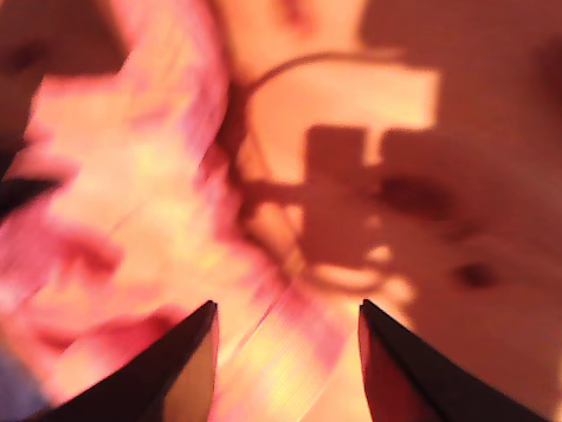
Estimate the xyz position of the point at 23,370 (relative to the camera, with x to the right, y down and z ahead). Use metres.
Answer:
(-0.183, 0.113, 0.385)

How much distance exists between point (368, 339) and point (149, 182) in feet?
0.693

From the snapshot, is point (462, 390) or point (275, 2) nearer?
point (462, 390)

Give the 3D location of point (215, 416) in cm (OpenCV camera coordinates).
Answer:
(-3.5, 11.1, 29.1)

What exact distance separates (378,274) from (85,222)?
6.85 inches

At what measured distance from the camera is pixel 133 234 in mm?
310

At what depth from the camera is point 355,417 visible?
26.8cm

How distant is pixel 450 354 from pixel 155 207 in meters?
0.171

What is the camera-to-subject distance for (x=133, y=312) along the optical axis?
31.8 centimetres

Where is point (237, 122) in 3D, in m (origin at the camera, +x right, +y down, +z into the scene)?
(-0.023, -0.046, 0.278)

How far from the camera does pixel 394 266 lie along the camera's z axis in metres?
0.249

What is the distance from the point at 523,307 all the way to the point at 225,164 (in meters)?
0.157

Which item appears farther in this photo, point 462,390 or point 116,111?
point 116,111

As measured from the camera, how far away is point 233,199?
0.934 ft

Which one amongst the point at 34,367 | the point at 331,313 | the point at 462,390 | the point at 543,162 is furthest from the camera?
the point at 34,367

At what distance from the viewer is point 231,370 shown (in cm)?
28.5

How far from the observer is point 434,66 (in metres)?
0.230

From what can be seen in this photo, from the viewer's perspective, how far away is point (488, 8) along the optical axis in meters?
0.218

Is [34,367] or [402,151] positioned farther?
[34,367]

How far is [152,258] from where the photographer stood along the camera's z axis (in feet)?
1.011

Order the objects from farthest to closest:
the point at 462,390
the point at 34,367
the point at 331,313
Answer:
the point at 34,367, the point at 331,313, the point at 462,390

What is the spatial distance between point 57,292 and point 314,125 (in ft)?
0.634

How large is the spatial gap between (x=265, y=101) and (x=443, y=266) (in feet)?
0.382
